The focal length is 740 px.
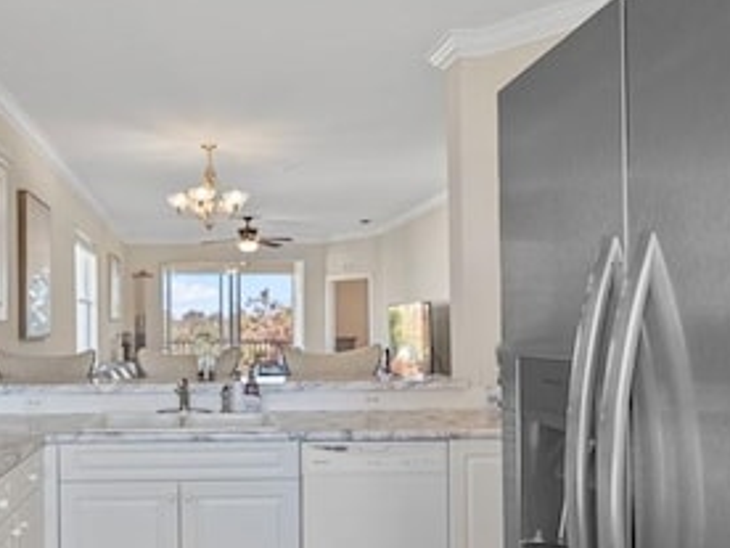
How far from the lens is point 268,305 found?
470 inches

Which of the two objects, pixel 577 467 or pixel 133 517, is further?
pixel 133 517

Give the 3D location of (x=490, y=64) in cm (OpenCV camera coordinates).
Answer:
(56, -101, 389)

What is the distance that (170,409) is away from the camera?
3.64m

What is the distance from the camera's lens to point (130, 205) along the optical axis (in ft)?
26.8

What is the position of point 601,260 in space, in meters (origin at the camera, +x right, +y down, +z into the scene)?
(0.29, -0.01, 1.06)

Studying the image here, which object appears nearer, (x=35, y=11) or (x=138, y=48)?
(x=35, y=11)

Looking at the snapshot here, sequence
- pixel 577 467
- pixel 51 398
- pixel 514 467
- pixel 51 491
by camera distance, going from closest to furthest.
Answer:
1. pixel 577 467
2. pixel 514 467
3. pixel 51 491
4. pixel 51 398

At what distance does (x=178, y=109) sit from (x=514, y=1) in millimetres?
2182

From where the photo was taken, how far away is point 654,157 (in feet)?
3.29

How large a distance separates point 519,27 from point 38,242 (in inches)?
124

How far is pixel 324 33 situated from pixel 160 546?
8.15 ft

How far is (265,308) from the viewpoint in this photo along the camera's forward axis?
39.2 feet

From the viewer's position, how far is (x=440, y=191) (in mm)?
8161

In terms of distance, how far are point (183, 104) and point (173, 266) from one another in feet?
24.1

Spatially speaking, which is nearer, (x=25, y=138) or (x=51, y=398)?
(x=51, y=398)

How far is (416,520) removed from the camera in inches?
123

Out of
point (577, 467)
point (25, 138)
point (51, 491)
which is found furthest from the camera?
point (25, 138)

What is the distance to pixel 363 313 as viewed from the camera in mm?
11616

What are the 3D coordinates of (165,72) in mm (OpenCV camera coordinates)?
(-1122, -1114, 4013)

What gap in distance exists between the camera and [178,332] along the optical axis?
11.6 meters

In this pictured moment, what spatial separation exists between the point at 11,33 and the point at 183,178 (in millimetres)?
3519

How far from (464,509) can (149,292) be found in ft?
30.1
